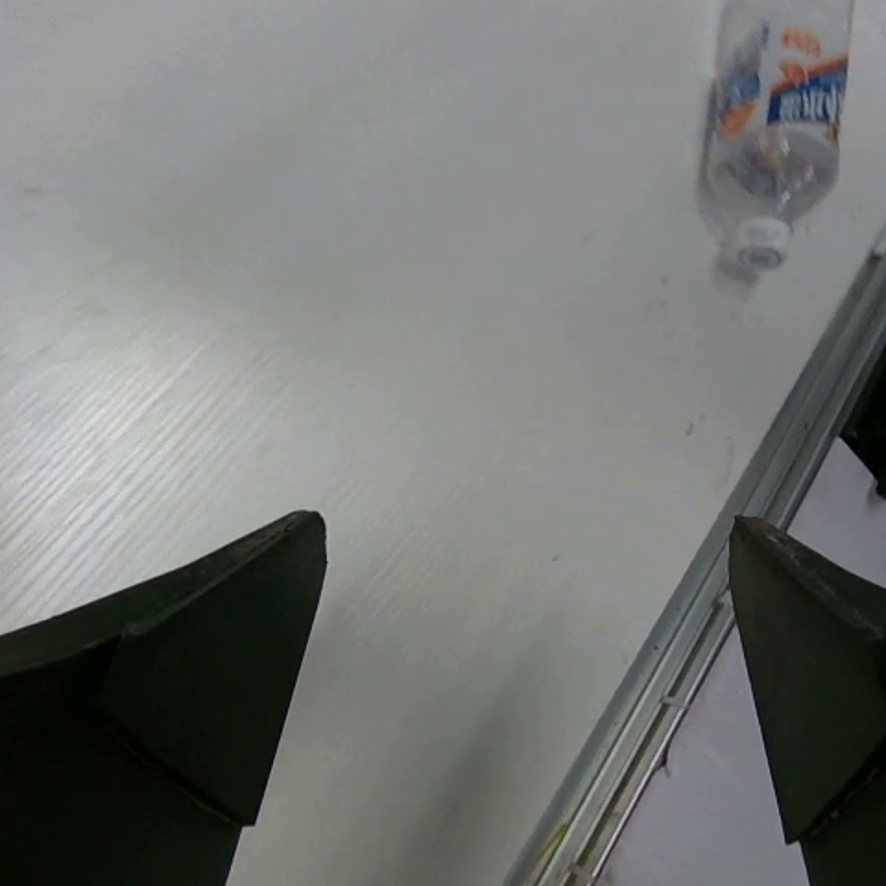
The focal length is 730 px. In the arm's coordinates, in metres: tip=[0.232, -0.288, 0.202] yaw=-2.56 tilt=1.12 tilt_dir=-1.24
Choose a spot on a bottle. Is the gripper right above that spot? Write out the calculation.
Bottle: at (781, 63)
Spot straight below the gripper: (346, 557)
Offset right in the picture ≈ 0.202 m
Offset up in the picture ≈ 0.261 m
Picture right, in the arm's axes = (cos(yaw), sin(yaw)) = (cos(-2.56), sin(-2.56)) = (-0.836, -0.549)
Picture up, in the arm's axes = (-sin(yaw), cos(yaw)) = (0.549, -0.836)
Move = offset right · picture right + offset up · picture up = 0.202 · (-0.836, -0.549) + 0.261 · (0.549, -0.836) = (-0.026, -0.329) m
Target = tip + move = (0.232, -0.288) + (-0.026, -0.329) = (0.206, -0.617) m
Length of the move = √((-0.026)² + (-0.329)²) = 0.330 m
Lined up (within 0.02 m)? 0.330 ≥ 0.02, so no
